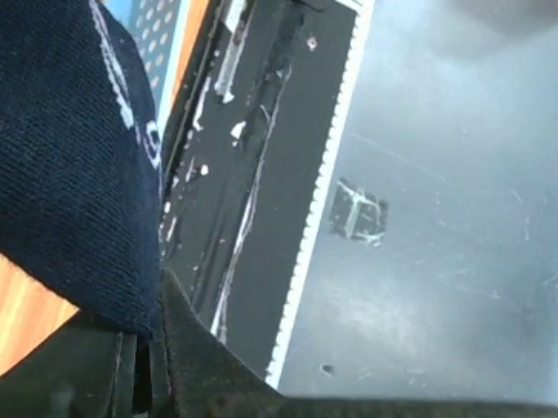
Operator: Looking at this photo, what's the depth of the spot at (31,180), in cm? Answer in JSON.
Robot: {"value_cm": 7.8}
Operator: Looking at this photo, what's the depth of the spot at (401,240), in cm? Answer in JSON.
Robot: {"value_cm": 59.8}
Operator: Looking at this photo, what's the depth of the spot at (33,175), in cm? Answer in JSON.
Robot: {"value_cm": 7.8}
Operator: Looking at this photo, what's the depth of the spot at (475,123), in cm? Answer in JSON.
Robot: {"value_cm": 67.2}
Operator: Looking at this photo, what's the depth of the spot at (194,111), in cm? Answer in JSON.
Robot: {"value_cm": 50.0}
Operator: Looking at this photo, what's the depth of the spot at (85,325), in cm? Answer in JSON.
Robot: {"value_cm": 9.8}
